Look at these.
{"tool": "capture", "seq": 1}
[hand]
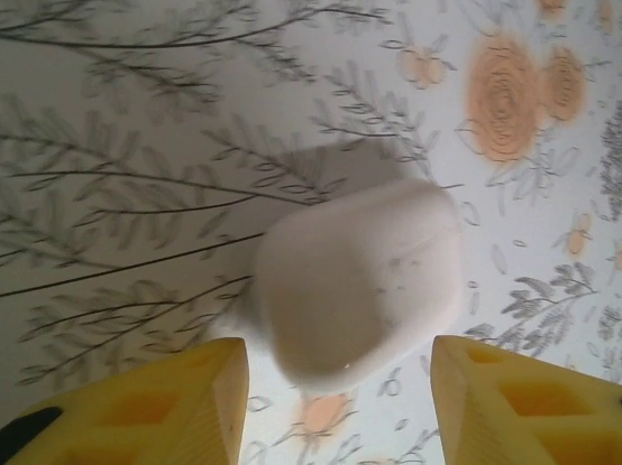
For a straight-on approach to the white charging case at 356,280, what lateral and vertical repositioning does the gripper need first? 0.4cm to the right, 1.3cm up.
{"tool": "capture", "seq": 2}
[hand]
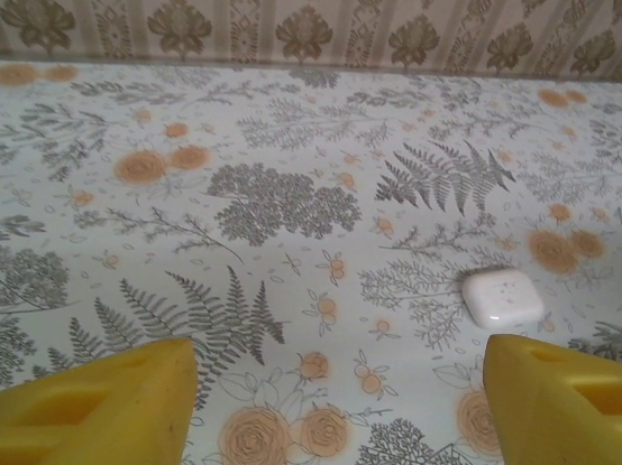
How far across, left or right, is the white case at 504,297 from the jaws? 12.5cm to the right.
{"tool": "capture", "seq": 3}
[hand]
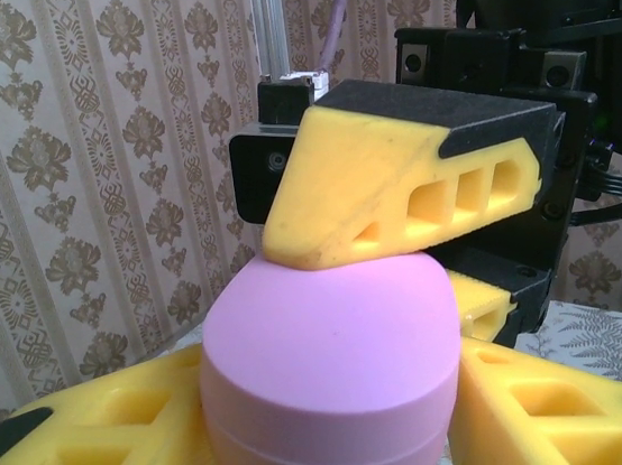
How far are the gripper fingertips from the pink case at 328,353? 3.5cm.
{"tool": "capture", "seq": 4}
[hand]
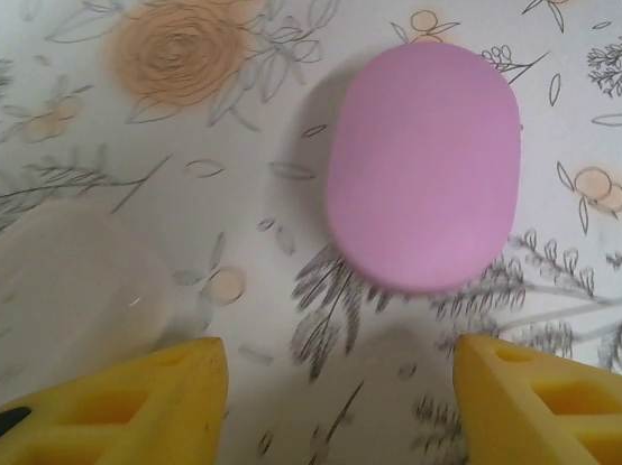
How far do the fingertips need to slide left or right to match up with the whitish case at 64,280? 5.9cm to the left.
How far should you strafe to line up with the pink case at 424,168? 1.8cm to the right.
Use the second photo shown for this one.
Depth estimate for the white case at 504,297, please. 32.1cm.
